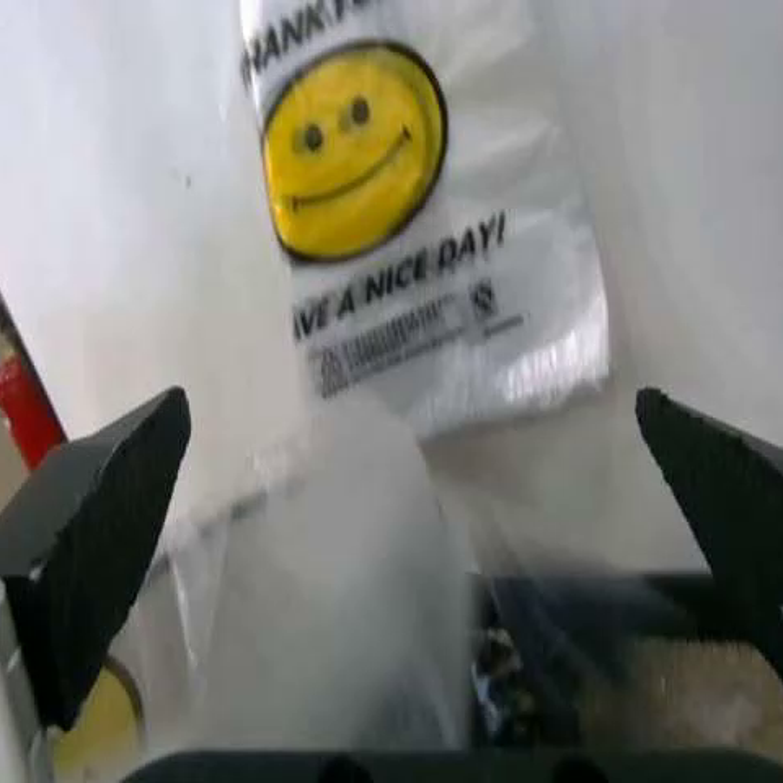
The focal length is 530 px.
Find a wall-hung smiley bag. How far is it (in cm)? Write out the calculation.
Location: (431, 219)
Opposite edges: (276, 229), (573, 168)
Apparent size = sqrt((573 - 276)^2 + (229 - 168)^2) = 303 px
Real size: about 22.5 cm
Depth = focal length * real size / apparent size = 530 * 22.5 / 303 = 39.4 cm
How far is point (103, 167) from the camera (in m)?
0.65
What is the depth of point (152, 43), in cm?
53.9
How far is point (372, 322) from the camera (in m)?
0.42
